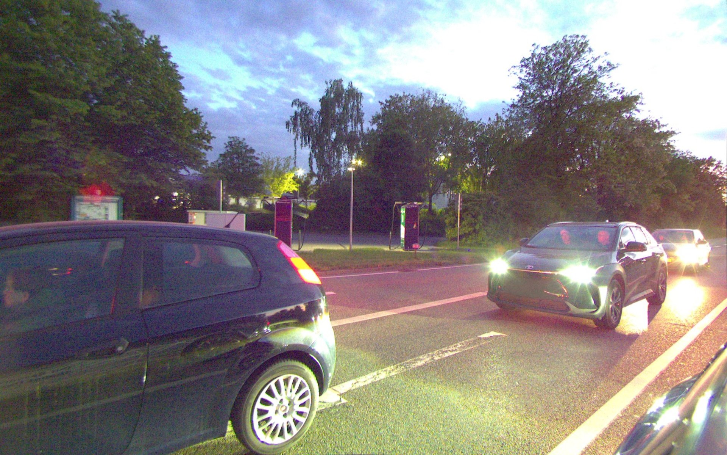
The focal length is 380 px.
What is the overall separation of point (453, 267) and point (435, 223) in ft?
95.6

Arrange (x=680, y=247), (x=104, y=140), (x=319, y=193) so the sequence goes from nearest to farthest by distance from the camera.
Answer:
(x=680, y=247) < (x=104, y=140) < (x=319, y=193)

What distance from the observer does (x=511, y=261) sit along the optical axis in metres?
6.16

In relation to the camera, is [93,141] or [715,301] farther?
[93,141]

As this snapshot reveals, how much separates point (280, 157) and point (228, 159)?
26073mm

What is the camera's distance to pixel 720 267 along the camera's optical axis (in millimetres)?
13963

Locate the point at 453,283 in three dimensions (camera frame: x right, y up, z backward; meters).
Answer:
(2.41, -1.49, -9.56)

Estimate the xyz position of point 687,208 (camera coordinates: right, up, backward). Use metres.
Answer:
(48.99, 2.12, -56.02)

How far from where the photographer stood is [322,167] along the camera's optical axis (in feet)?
114

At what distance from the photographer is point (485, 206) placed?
24.6 m

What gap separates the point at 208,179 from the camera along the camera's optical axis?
3558 cm

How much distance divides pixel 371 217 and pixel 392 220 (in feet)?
8.13

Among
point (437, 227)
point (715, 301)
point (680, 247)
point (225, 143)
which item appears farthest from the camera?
point (225, 143)

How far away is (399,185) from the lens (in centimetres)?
3625

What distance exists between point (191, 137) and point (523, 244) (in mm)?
18852

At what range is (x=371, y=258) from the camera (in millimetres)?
14936

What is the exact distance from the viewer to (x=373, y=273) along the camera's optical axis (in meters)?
11.3

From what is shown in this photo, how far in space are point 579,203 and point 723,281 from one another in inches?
905

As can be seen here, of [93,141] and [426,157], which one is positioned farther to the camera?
[426,157]

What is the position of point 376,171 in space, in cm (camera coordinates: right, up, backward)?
(175, 473, -3613)

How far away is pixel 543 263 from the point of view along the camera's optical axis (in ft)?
18.7

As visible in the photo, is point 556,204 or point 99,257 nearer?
point 99,257

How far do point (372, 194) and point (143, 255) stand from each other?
34.1 meters
